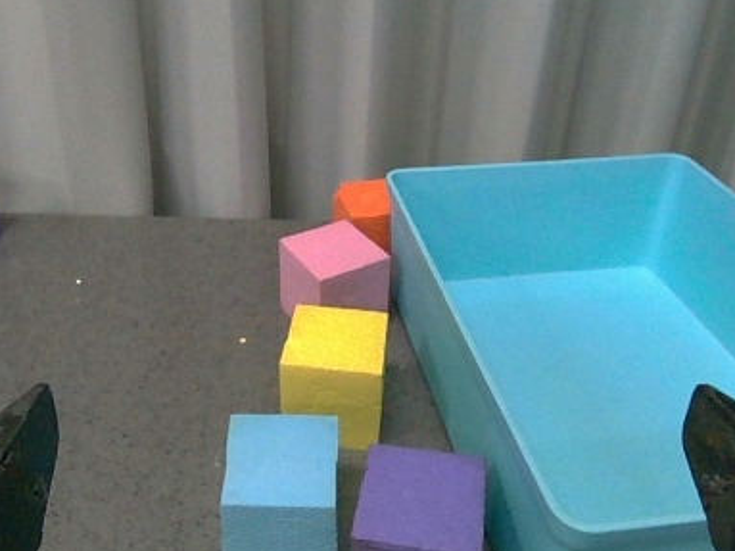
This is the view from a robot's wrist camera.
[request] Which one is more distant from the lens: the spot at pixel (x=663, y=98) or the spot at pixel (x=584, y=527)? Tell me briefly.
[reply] It's the spot at pixel (x=663, y=98).
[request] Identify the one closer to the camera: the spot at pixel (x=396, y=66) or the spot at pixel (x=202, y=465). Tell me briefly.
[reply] Going with the spot at pixel (x=202, y=465).
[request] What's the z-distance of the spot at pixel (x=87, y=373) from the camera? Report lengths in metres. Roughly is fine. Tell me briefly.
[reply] Roughly 0.52 metres from the viewpoint.
